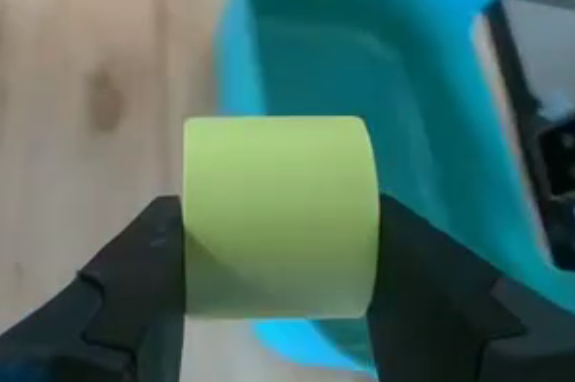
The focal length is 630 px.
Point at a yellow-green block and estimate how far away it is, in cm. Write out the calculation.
Position in the image: (278, 172)
Edges: (279, 118), (279, 315)
Apparent size = 315 - 118 = 197 px
True size ~ 3.2 cm
Depth = focal length * true size / apparent size = 630 * 3.2 / 197 = 10.2 cm
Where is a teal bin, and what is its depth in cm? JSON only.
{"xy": [348, 45], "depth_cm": 36.3}
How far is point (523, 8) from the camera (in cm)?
183.1
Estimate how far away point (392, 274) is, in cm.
8.5
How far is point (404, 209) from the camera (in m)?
0.098
